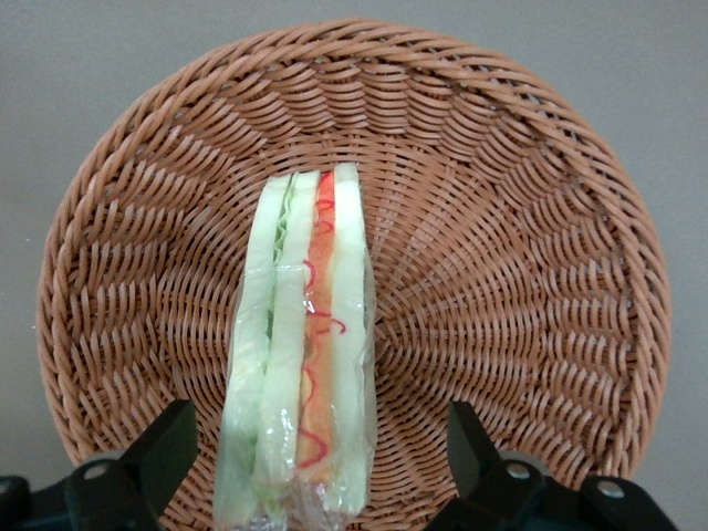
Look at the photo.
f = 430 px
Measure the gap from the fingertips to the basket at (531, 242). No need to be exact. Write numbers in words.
Fourteen centimetres.
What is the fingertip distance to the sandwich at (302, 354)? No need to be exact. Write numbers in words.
Three centimetres.
